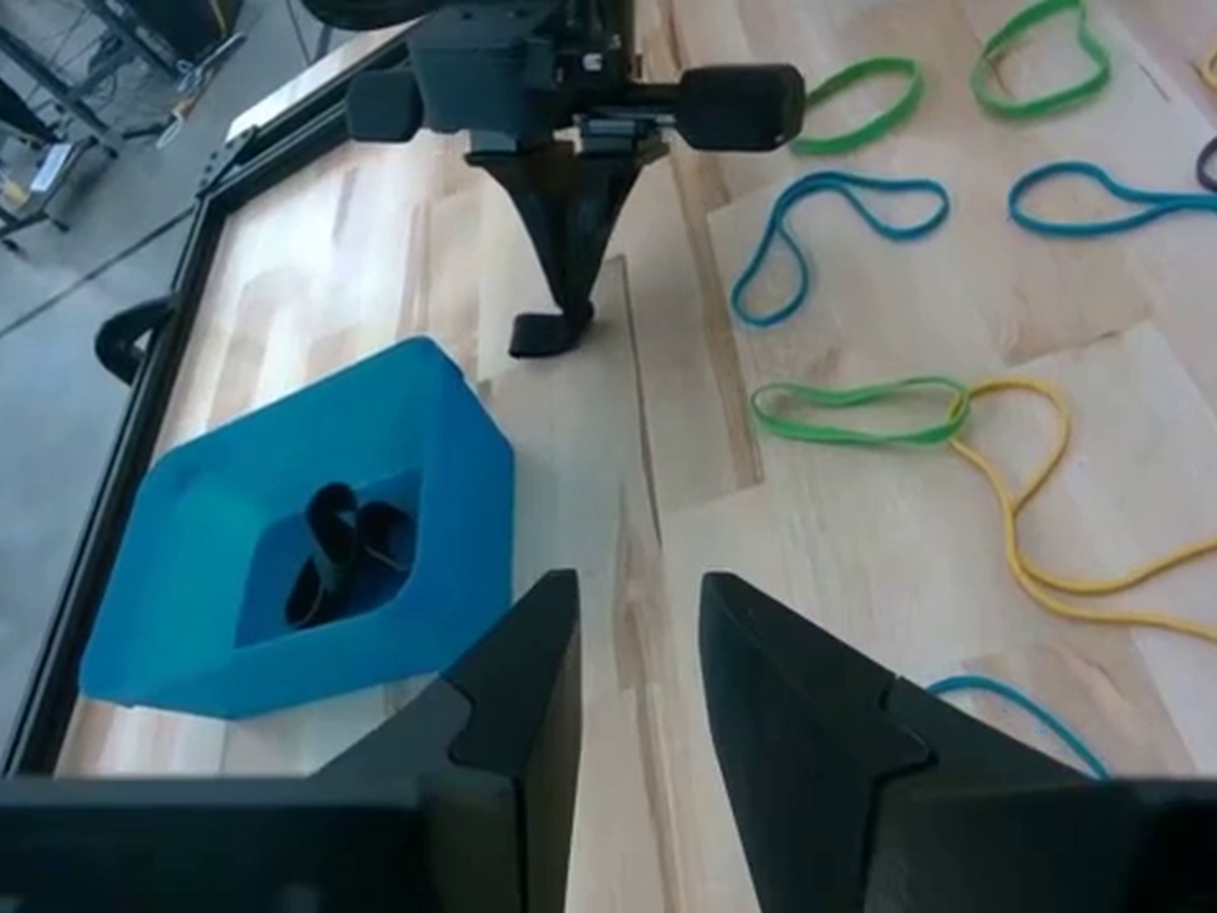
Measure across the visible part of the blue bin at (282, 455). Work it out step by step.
True span ~ 20.2 cm
Edges: (81, 665), (510, 464)
Apparent span = sqrt((510 - 81)**2 + (665 - 464)**2) = 474 px
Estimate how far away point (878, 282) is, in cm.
31.8
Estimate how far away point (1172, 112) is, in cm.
28.9
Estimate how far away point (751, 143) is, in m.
0.29
